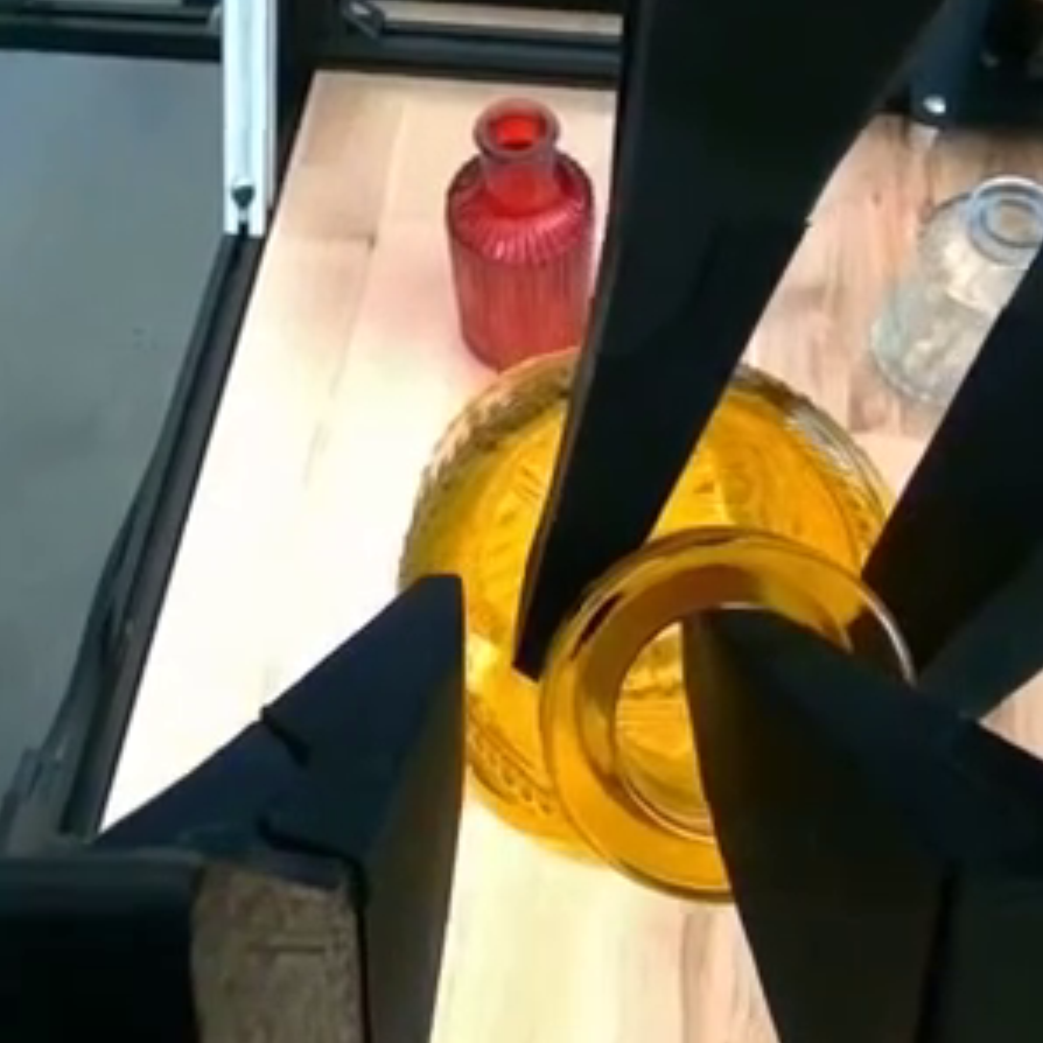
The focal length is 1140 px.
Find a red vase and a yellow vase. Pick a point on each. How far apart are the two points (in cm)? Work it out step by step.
Red vase: at (519, 194), depth: about 39.5 cm
Yellow vase: at (582, 736), depth: about 10.9 cm
Offset across the image: about 10.9 cm
Depth offset = 39.5 - 10.9 = 28.6 cm
Straight-line distance = sqrt(offset across the image^2 + depth offset^2) = sqrt(10.9^2 + 28.6^2) = 30.6 cm
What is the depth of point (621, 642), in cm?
10.8
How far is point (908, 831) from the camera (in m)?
0.065
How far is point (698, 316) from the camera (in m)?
0.098
